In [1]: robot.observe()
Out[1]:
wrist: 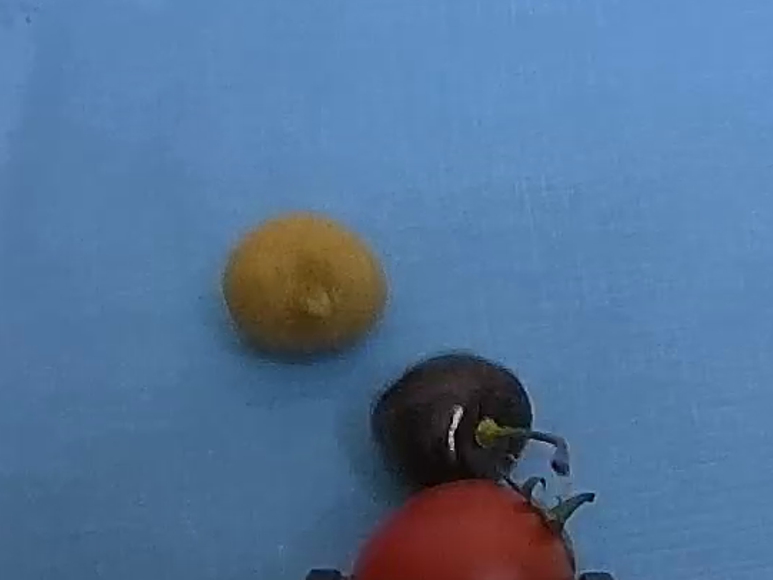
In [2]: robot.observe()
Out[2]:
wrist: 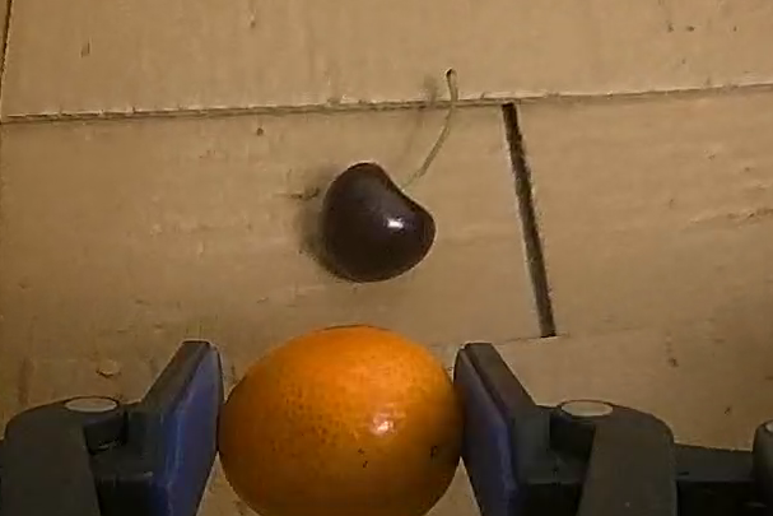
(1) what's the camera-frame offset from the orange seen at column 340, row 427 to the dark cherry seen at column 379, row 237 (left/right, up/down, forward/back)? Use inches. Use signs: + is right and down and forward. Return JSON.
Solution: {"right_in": 0.3, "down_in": -0.7, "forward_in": 3.3}
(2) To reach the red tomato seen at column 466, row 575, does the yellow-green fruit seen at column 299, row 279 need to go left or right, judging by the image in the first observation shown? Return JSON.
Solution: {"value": "right"}
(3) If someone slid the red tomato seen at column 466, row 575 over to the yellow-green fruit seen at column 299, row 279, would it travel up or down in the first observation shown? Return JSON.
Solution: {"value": "up"}
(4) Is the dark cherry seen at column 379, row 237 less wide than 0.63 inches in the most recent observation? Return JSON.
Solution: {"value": false}
